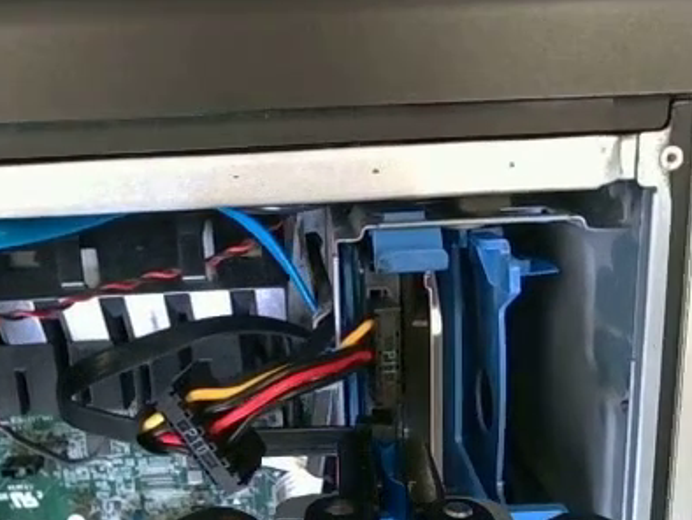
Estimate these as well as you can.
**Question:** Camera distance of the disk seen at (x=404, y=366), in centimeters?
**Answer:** The camera is 17.1 cm from the disk seen at (x=404, y=366).

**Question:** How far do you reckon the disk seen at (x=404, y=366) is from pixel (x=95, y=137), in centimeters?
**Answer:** 8.9 cm or so.

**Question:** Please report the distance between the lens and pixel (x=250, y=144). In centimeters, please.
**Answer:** About 14.0 cm from the camera.

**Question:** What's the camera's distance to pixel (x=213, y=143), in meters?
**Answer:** Roughly 0.139 m from the viewpoint.

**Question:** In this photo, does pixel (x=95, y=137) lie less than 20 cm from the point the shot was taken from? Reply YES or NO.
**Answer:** YES

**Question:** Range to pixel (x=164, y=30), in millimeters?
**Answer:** It's about 133 mm away.

